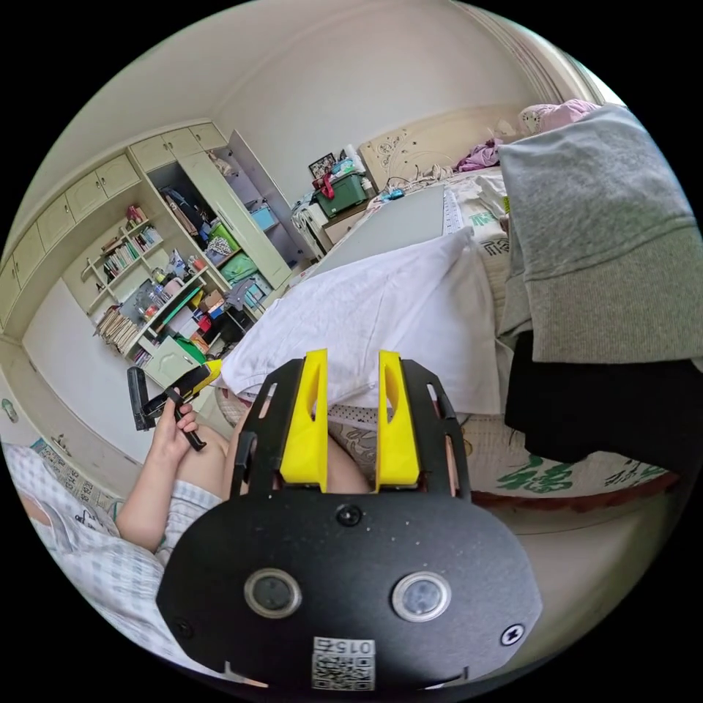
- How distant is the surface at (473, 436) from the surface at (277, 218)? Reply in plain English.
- Measured point to point, the surface at (277, 218) and the surface at (473, 436) are 3.482 m apart.
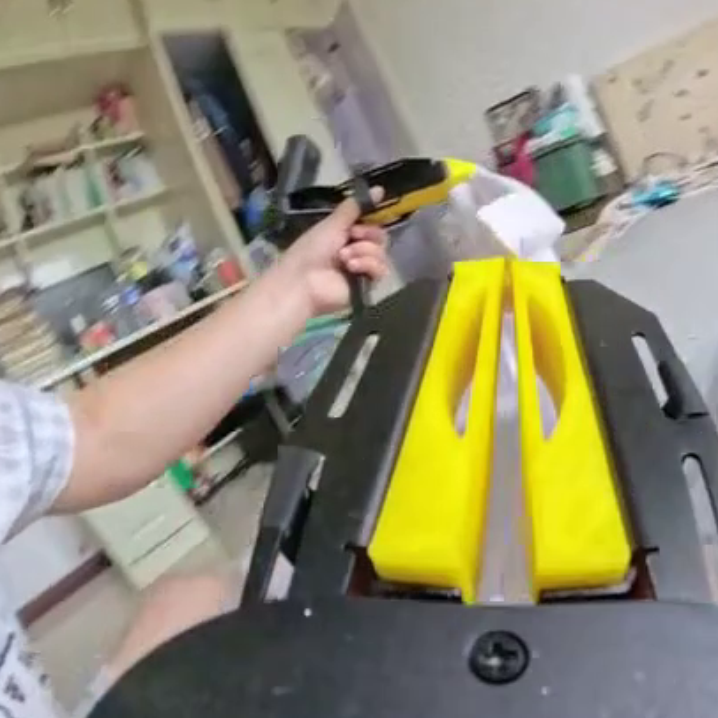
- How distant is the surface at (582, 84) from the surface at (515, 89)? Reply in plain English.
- Measured point to point, the surface at (515, 89) and the surface at (582, 84) are 0.422 m apart.
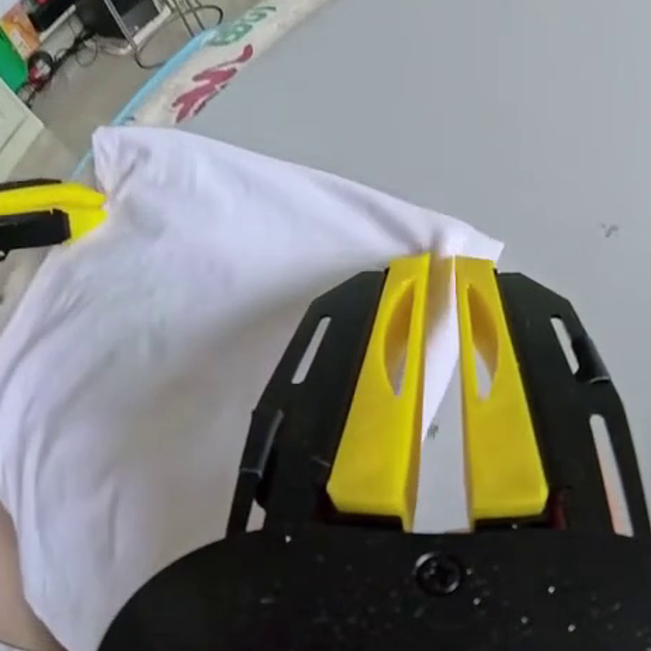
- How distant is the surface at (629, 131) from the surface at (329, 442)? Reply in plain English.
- Measured point to point, the surface at (329, 442) and the surface at (629, 131) are 0.292 m apart.
